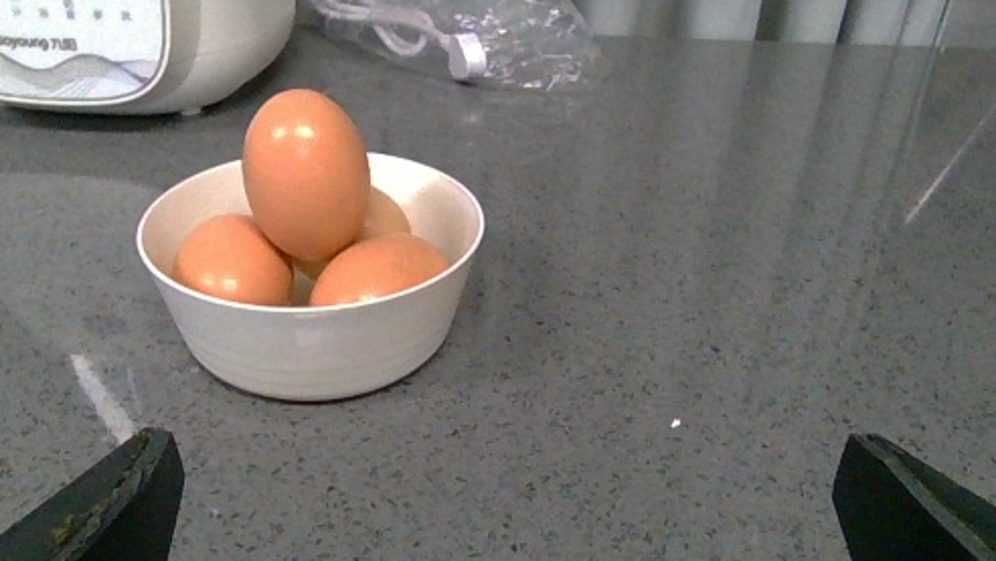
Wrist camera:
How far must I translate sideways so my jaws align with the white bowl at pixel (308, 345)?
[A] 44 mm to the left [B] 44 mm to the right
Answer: [A] 44 mm to the left
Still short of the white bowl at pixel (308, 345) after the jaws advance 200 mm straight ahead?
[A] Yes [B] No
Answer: [B] No
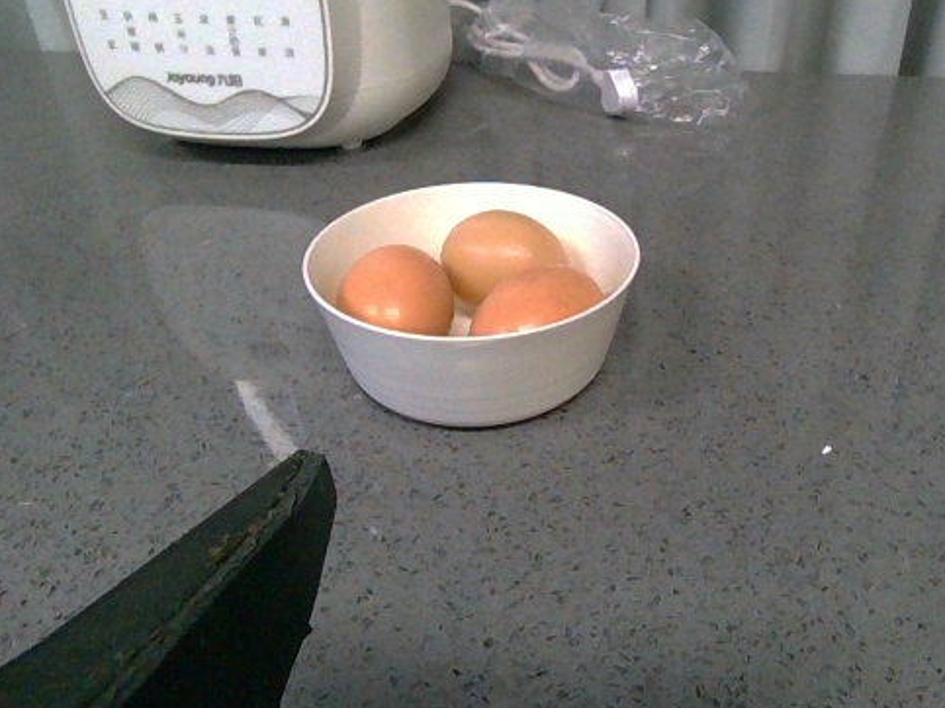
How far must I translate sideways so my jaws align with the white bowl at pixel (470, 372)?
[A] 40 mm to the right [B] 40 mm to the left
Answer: [B] 40 mm to the left
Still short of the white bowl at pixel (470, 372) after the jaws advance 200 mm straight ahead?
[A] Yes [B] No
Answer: [B] No
